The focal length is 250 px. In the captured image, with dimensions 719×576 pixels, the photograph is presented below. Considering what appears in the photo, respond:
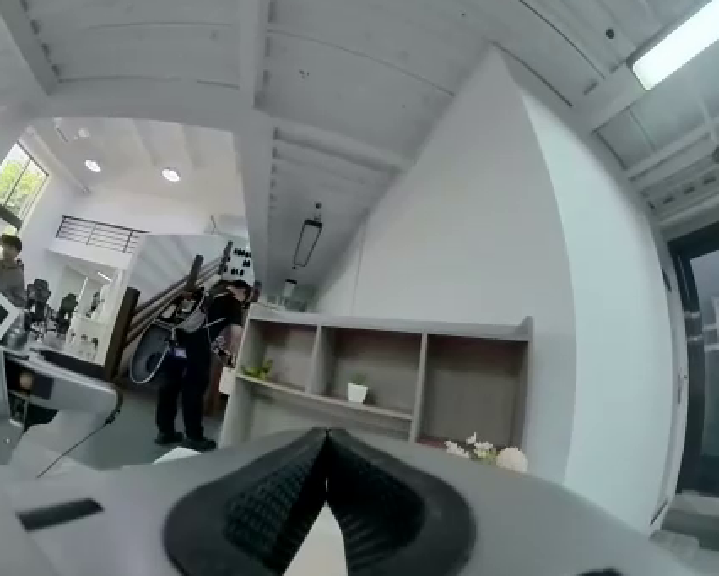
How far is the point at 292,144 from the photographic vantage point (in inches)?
79.54

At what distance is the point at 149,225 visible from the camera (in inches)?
178.76

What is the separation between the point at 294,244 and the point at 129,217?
4461mm

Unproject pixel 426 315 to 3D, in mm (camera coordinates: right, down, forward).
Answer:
(325, 128, 1220)

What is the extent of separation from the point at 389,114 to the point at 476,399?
1.850 metres

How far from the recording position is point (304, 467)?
81mm

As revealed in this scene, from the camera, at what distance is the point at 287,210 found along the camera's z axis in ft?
9.592

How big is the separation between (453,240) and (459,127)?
75.2 centimetres

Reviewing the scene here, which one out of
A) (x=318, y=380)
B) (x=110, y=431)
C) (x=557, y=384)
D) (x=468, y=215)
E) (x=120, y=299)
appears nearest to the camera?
(x=557, y=384)

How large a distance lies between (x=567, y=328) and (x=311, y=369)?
706 millimetres

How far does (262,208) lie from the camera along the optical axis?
2720 millimetres

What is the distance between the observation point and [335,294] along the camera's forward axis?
3.379 m

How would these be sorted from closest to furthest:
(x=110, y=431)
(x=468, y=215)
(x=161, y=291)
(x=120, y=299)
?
(x=468, y=215), (x=110, y=431), (x=120, y=299), (x=161, y=291)

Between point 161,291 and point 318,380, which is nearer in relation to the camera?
point 318,380

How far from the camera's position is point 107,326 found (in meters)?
2.294

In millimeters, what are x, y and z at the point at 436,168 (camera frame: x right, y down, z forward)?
(491, -756, 1524)

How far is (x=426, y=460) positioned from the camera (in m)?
0.077

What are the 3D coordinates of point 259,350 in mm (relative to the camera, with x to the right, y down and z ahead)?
(-381, 237, 899)

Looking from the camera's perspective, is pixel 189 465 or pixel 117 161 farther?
pixel 117 161

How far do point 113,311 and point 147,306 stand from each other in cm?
65.0

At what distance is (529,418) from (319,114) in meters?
2.094

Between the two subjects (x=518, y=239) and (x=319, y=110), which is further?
(x=319, y=110)

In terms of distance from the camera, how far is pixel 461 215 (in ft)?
3.806
